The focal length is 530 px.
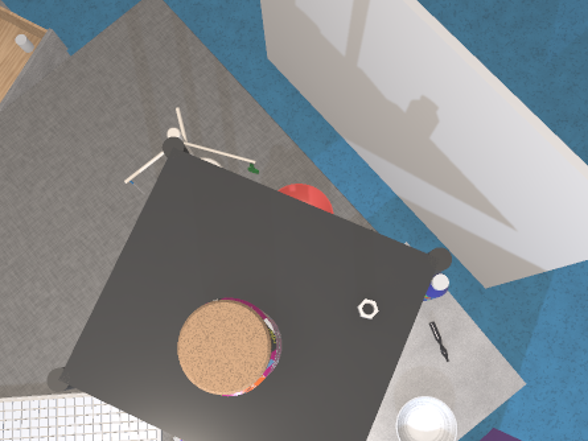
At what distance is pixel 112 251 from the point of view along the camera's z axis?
115.2 centimetres

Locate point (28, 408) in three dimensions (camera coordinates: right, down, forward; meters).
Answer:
(-0.559, 0.396, 1.065)

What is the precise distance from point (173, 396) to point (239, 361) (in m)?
0.158

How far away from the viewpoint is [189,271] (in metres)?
0.491

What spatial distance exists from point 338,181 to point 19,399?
122.5 centimetres

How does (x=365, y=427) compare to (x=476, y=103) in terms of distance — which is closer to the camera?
(x=365, y=427)

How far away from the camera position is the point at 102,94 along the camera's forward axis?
48.70 inches

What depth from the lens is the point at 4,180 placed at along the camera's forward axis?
1.194 metres

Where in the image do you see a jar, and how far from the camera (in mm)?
(229, 346), 344 mm

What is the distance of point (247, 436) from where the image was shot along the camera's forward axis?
457 millimetres

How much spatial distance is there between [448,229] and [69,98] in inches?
46.06

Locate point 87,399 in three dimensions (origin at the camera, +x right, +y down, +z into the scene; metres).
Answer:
(-0.432, 0.375, 1.065)

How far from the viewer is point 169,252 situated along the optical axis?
0.495 meters

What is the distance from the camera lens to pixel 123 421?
41.60 inches

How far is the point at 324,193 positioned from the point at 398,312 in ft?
2.330

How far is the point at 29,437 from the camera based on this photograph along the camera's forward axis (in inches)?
41.42
